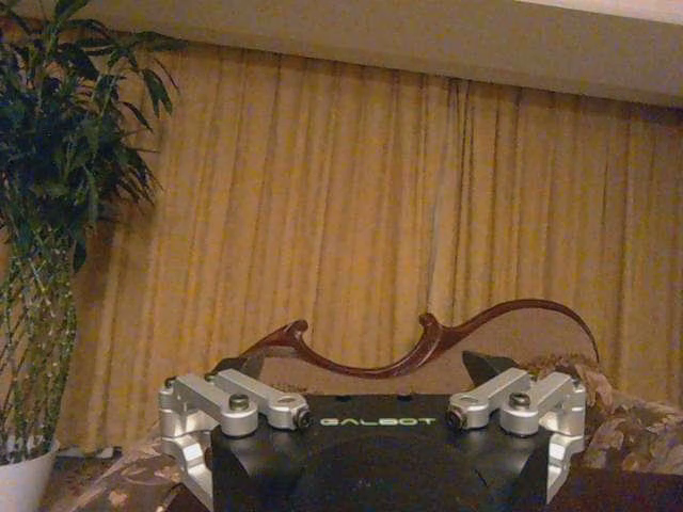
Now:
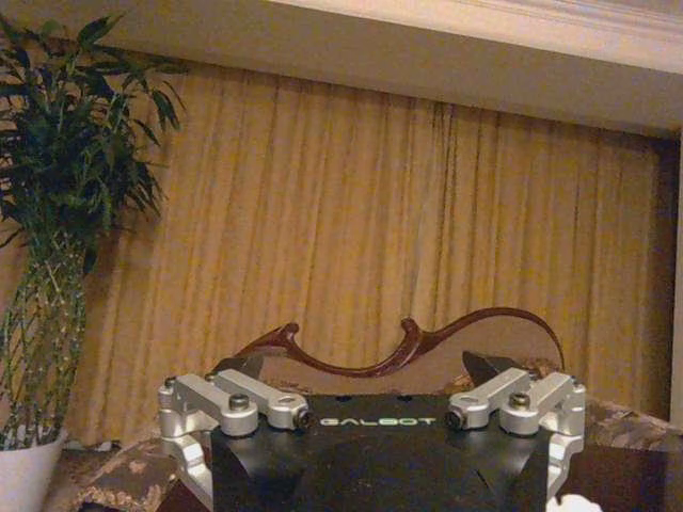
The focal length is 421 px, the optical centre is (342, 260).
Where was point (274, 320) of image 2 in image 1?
[282, 318]
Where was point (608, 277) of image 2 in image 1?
[641, 264]
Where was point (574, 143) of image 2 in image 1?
[602, 119]
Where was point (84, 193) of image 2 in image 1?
[69, 183]
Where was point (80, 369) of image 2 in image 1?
[76, 373]
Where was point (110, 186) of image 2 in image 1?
[97, 175]
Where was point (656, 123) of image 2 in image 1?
out of view
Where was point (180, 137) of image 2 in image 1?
[176, 121]
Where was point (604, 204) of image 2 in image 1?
[635, 185]
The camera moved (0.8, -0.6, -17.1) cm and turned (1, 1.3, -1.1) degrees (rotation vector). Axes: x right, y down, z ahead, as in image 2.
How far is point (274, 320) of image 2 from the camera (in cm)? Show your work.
Same point in image 1: (282, 318)
Lens distortion: small
With the camera's turn undone = (282, 318) rotated by (-1, -1.3, 1.1) degrees = (271, 324)
Shift in y = 324 - 320 = 4 px, too small to triangulate
Depth ~ 245.0 cm
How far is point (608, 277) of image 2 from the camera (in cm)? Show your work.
Same point in image 1: (641, 264)
Lens distortion: small
With the camera's turn undone = (641, 264) rotated by (-1, -1.3, 1.1) degrees = (627, 277)
Shift in x = 627 - 608 = 19 px
Pixels from centre = 627 - 342 = 285 px
Depth = (focal length * move right - pixels from centre * move ahead) / shift = (421 * 0.8 - 285 * (-17.1)) / 19 = (336.8 - (-4873.5)) / 19 = 5210.3 / 19 = 274.2 cm
